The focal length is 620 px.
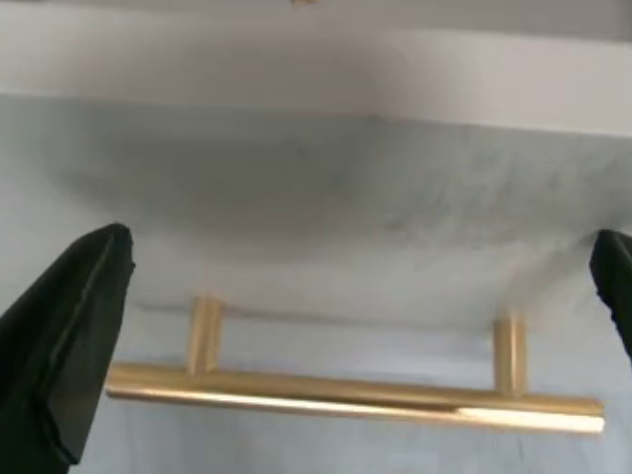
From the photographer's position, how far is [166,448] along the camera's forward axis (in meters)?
0.617

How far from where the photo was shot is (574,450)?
602mm

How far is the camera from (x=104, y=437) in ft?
2.034

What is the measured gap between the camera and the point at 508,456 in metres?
0.602

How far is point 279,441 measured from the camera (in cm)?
61.5

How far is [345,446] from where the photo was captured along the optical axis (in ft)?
2.003

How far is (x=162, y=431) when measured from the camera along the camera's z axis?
0.623 meters
